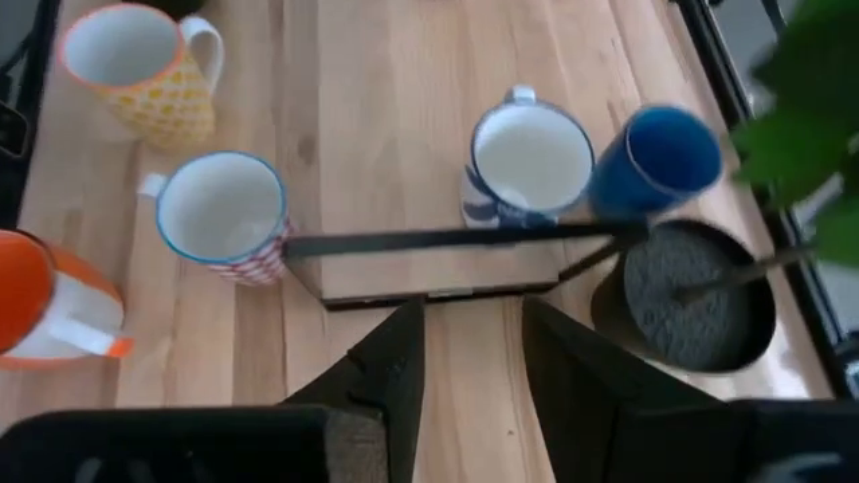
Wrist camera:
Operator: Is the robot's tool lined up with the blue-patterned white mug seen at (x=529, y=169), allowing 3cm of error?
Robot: no
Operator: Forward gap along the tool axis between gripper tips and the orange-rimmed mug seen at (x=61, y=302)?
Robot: approx. 14.6cm
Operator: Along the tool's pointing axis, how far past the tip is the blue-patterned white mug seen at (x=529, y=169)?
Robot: approx. 20.6cm
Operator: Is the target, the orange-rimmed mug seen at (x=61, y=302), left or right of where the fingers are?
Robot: left
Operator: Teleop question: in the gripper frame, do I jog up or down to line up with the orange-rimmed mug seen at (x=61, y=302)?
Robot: down
